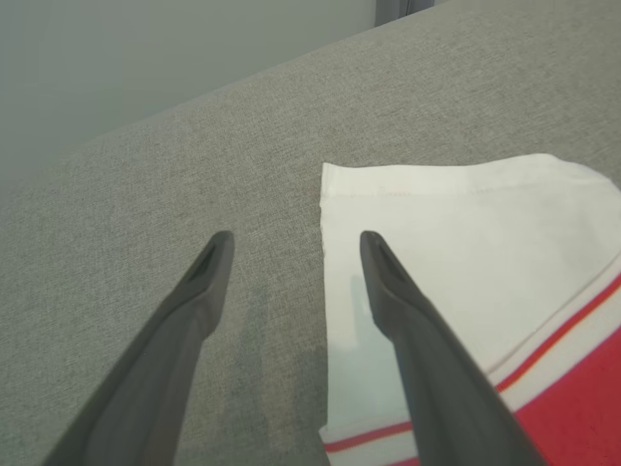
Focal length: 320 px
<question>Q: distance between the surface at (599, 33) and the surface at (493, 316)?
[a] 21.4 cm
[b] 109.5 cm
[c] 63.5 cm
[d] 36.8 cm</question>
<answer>a</answer>
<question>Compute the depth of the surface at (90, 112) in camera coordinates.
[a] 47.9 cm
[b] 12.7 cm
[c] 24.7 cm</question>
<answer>a</answer>
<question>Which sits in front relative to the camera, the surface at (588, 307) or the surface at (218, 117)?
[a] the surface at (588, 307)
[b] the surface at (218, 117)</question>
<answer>a</answer>
